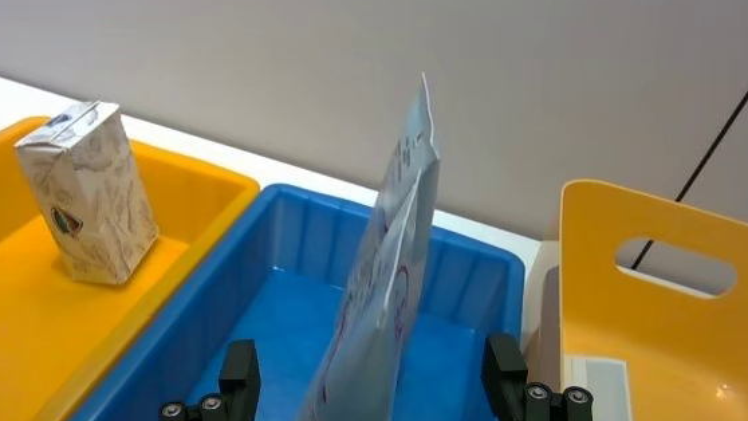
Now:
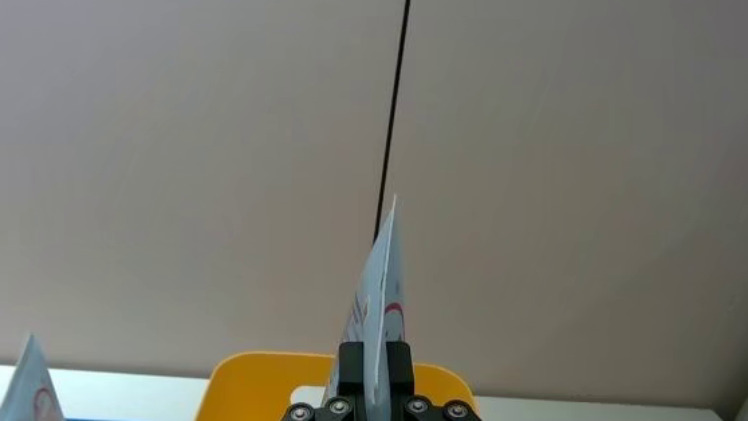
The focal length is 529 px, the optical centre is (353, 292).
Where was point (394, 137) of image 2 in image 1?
out of view
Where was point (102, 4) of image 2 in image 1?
out of view
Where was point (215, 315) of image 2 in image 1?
[508, 153]
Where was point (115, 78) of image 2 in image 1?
out of view
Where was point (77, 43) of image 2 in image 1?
out of view
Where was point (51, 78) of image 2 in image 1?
out of view
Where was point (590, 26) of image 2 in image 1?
out of view
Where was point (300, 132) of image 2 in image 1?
out of view
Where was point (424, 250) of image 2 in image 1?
out of view
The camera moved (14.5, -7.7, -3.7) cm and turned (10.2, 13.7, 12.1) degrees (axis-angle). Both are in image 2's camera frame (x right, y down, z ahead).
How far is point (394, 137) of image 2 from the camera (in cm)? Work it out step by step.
Same point in image 1: out of view, so can't triangulate
Depth ≈ 46.5 cm
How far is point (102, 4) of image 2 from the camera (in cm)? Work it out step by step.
Same point in image 1: out of view, so can't triangulate
Depth ≈ 40.2 cm
